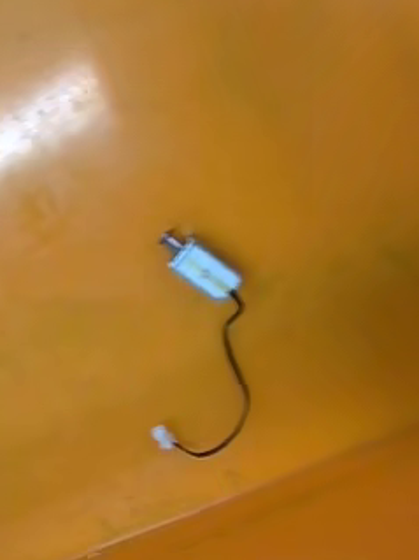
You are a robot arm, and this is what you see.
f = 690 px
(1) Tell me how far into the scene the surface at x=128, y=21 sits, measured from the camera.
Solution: 20.8 centimeters
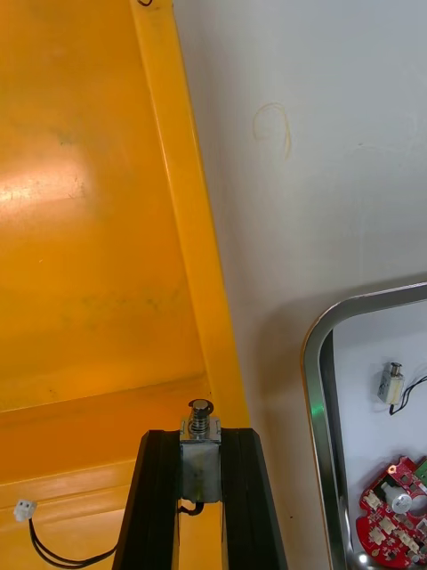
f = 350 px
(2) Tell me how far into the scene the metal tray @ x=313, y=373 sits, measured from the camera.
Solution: 21.2 centimeters
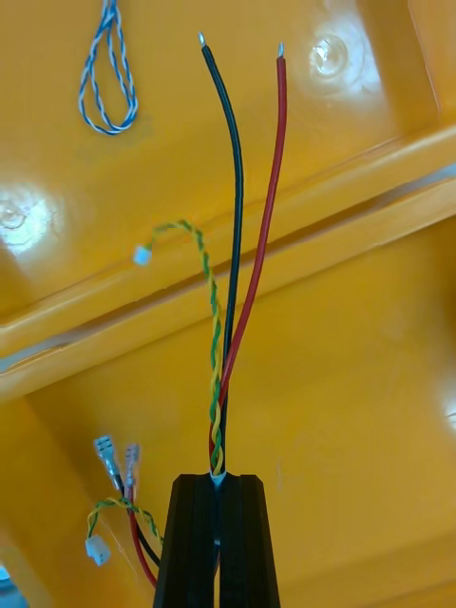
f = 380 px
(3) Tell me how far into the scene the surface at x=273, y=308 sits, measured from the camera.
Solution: 23.8 centimeters
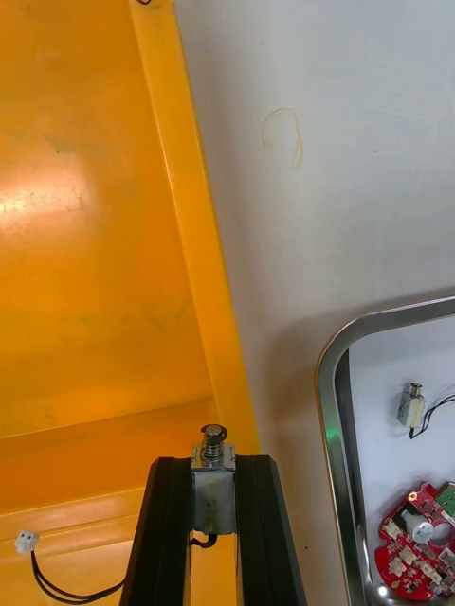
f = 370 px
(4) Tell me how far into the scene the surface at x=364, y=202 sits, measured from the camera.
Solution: 22.1 centimeters
